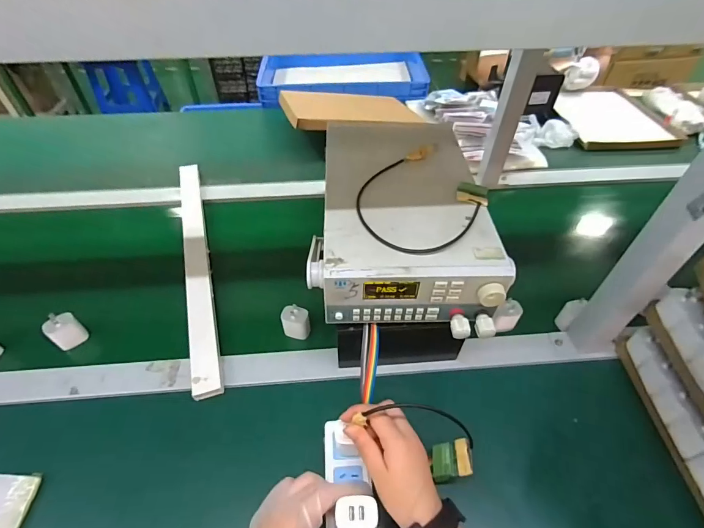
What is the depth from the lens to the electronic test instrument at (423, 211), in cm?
53.9
